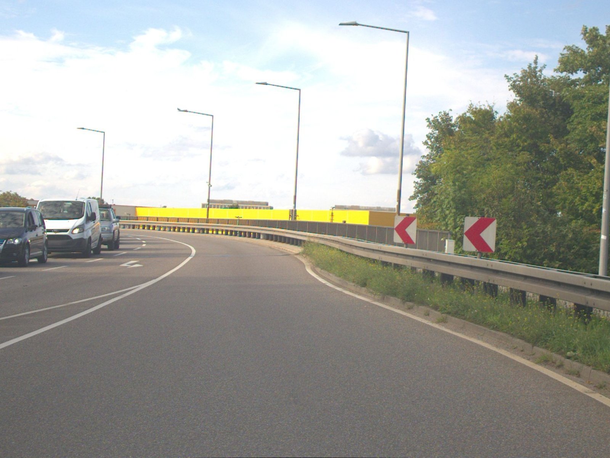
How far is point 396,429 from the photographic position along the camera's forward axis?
29.8ft

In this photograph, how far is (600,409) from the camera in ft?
33.4

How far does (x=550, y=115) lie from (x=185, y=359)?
34.9 meters

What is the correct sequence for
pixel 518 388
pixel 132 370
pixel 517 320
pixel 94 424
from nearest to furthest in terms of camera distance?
1. pixel 94 424
2. pixel 518 388
3. pixel 132 370
4. pixel 517 320

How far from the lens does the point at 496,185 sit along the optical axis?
112ft

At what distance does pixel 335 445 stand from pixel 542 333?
575 centimetres

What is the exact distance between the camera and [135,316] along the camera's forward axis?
18.6m

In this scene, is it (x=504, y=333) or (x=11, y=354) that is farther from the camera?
(x=504, y=333)

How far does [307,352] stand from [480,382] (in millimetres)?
2909

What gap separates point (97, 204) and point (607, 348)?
32.5 m

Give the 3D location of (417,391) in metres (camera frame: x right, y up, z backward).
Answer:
(0.95, -1.36, -11.06)

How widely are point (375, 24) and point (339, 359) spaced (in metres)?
37.5

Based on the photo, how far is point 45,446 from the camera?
27.4 ft

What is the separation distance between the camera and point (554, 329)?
541 inches

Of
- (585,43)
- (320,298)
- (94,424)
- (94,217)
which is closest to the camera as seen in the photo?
(94,424)

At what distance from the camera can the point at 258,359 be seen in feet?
43.6

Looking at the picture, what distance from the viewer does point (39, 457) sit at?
7.95 m

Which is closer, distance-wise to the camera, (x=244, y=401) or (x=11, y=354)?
(x=244, y=401)

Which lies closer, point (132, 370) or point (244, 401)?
point (244, 401)

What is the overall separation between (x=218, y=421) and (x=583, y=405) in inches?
120

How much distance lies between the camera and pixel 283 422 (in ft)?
30.5

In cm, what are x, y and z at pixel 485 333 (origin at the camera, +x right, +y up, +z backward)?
(221, -127, -1603)

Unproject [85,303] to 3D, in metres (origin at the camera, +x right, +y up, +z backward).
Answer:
(-3.53, -1.18, -20.93)
